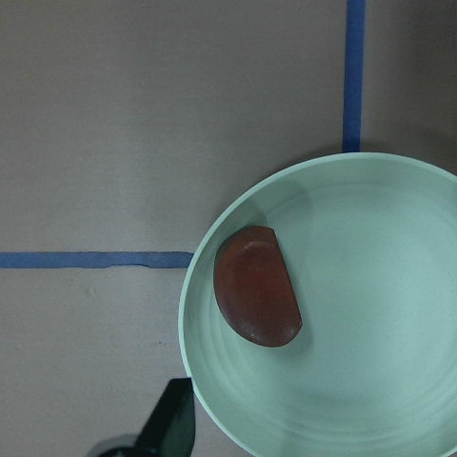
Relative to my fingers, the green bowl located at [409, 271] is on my right.
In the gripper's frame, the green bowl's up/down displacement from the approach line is 2 cm up.
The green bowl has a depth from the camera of 26 cm.
